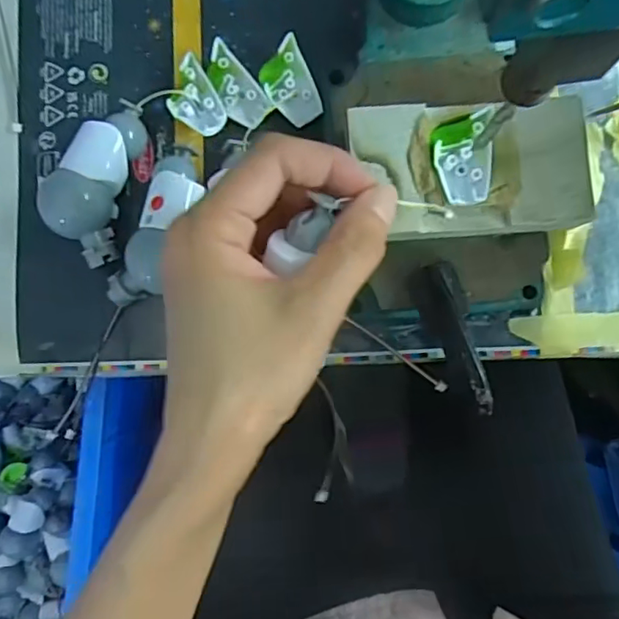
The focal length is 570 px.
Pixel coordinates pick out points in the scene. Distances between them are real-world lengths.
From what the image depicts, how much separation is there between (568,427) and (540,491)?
0.190 feet

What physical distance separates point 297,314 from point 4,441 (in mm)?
567

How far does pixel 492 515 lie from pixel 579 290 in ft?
0.813

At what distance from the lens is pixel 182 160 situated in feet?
0.987

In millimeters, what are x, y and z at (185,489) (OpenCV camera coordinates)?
(-44, 64, 202)

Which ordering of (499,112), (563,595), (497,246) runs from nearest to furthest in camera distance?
(499,112)
(497,246)
(563,595)

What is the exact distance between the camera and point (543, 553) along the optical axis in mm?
465

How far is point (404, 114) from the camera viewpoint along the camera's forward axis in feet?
0.868

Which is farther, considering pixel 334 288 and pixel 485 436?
pixel 485 436

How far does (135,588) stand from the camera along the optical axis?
0.726 ft

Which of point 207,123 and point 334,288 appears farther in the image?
point 207,123

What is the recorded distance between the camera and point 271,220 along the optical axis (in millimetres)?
229

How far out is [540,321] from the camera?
0.307 meters

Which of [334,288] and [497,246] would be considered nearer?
[334,288]

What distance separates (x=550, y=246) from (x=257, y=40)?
0.201 meters

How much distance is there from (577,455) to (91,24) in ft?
1.555

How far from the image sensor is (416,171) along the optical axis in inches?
10.32

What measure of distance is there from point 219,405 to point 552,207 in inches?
6.96

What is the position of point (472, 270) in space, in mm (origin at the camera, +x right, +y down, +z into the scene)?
(85, -20, 295)

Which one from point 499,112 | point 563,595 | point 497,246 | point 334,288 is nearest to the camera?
point 334,288

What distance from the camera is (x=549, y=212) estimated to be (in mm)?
261

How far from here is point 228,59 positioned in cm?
30.6

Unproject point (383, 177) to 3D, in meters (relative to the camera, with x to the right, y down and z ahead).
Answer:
(0.035, -0.062, 0.265)
